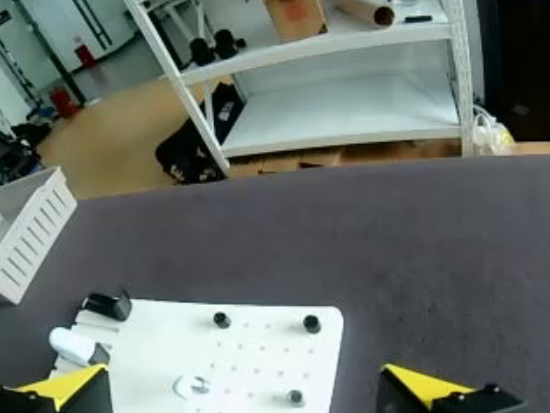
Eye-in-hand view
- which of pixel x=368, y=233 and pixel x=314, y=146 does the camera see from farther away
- pixel x=314, y=146
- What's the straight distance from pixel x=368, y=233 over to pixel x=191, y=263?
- about 0.6 feet
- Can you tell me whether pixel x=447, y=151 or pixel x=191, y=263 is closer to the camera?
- pixel x=191, y=263
